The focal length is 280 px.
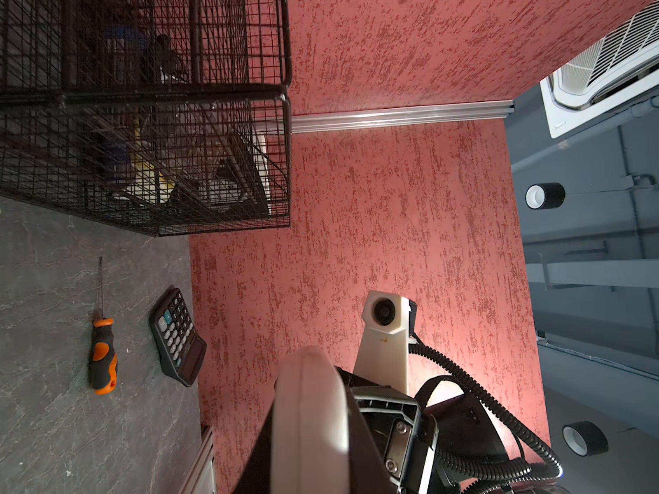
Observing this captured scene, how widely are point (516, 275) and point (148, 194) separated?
93.9cm

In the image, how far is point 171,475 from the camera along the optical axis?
47.6 cm

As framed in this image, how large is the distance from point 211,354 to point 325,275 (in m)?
0.36

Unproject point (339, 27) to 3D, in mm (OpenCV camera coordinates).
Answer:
(15, -355, 480)

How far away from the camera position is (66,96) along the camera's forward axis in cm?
11.9

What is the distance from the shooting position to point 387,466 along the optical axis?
0.06 metres

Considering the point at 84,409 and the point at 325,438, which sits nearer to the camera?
the point at 325,438

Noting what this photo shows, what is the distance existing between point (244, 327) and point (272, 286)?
0.12 m

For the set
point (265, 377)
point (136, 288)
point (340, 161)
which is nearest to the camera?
point (136, 288)

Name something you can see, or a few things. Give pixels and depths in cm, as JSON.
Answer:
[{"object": "orange-handled screwdriver", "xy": [104, 355], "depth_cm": 30.8}]

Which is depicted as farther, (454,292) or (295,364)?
(454,292)

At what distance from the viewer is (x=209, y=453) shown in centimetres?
67.3

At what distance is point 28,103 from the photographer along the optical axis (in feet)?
0.38

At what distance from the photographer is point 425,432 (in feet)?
0.67

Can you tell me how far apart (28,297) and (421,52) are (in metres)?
0.70

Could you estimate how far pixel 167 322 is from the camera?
47.6 cm

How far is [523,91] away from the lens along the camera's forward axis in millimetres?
795

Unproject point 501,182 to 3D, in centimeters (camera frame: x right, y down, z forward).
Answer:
(50.9, -18.0, 86.1)
